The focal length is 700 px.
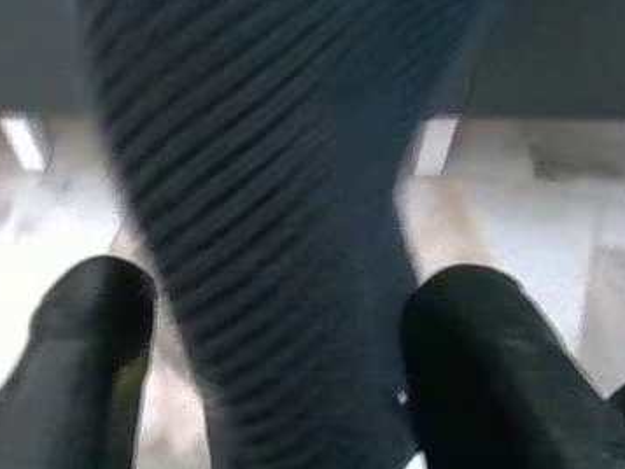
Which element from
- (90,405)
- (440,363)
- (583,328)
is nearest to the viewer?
(90,405)

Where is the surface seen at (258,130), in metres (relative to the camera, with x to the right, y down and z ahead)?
(-0.005, -0.010, 0.066)

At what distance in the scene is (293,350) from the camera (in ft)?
0.224

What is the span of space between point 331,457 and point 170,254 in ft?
0.090

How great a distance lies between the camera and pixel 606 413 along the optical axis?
0.070 metres

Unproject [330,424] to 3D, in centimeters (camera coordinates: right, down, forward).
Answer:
(0.2, 2.0, 7.2)

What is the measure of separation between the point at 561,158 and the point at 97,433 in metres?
0.987

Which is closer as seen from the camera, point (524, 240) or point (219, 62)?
point (219, 62)

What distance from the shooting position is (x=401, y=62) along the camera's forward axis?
74 mm

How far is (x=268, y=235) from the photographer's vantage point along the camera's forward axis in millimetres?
65

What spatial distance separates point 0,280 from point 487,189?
2.094ft

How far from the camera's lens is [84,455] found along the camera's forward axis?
0.196 feet

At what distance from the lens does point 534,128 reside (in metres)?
1.010

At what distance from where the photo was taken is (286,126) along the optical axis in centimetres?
6.6

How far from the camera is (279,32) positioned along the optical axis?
0.066 m

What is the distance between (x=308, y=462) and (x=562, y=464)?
0.024 metres

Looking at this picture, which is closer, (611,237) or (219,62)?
(219,62)

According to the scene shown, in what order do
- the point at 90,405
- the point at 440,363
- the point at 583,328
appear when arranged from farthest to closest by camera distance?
the point at 583,328 > the point at 440,363 > the point at 90,405

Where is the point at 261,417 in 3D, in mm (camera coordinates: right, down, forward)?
(-5, 18, 70)

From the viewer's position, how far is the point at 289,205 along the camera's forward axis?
2.61 inches

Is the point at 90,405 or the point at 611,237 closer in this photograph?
the point at 90,405

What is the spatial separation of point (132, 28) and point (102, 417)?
1.48 inches
